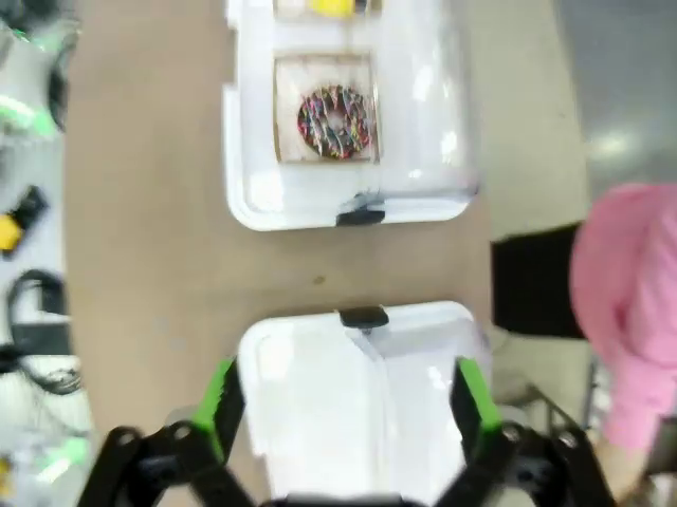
Say which is nearer to the lens: pixel x=473, y=314 or pixel x=542, y=104.
A. pixel x=542, y=104 B. pixel x=473, y=314
Answer: B
Out of pixel x=67, y=172 and pixel x=529, y=70, which is closer in?
A. pixel x=67, y=172 B. pixel x=529, y=70
Answer: A
How far does the camera sit from pixel x=373, y=191?
A. 25.1 centimetres B. 172.8 centimetres C. 90.8 centimetres D. 47.7 centimetres
Answer: D
